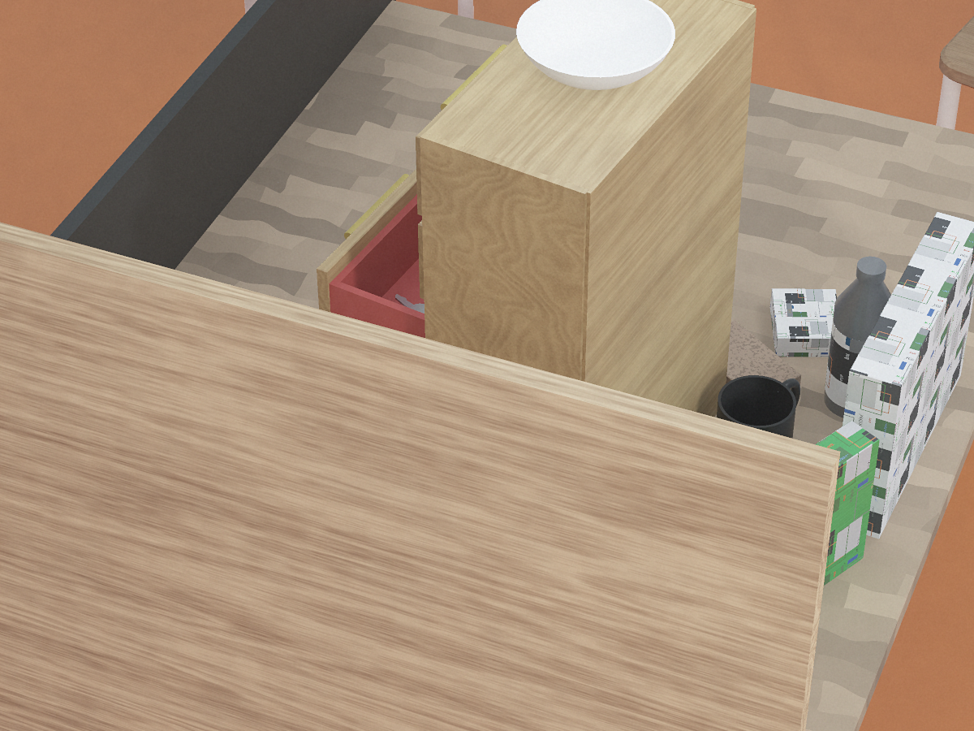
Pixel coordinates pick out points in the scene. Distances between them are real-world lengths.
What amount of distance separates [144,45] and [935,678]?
1950mm

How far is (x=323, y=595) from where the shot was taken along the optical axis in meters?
2.028

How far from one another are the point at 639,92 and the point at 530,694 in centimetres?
56.4

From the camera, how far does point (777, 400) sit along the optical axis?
8.434 feet

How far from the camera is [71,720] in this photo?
7.525 feet

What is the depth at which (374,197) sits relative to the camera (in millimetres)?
2926

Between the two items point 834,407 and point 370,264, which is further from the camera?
point 834,407

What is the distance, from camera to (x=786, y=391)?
2551 millimetres

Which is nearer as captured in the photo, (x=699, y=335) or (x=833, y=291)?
(x=699, y=335)

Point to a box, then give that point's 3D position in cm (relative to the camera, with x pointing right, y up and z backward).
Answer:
(802, 322), at (34.6, 4.8, -271.1)

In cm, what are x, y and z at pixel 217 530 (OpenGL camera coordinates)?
(-22.1, -13.6, -203.0)

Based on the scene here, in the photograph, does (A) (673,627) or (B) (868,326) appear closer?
(A) (673,627)

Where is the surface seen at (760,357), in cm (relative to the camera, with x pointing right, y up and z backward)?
(29.5, 0.8, -266.7)

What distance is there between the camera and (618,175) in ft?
7.062

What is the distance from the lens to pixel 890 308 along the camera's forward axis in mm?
2448

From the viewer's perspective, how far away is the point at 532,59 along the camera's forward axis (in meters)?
2.197

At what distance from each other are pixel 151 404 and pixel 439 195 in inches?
14.73

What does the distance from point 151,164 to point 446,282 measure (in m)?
0.566
